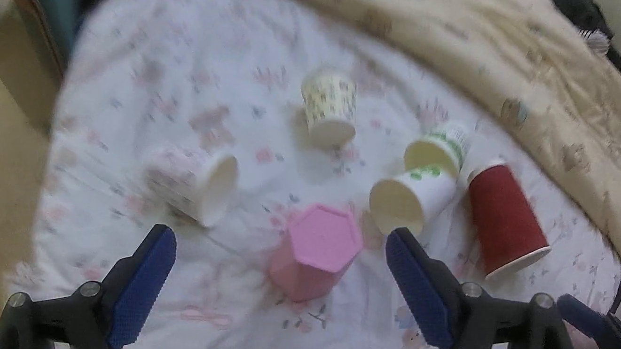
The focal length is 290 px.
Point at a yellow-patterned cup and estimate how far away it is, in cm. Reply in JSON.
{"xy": [330, 108], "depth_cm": 30.9}
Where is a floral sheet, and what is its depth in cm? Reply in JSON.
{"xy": [231, 329], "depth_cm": 21.7}
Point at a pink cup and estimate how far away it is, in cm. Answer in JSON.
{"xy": [316, 254], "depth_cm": 18.1}
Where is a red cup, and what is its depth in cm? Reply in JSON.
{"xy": [507, 221], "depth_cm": 23.4}
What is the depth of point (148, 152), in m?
0.312
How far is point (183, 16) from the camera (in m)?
0.469
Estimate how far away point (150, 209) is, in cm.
27.4
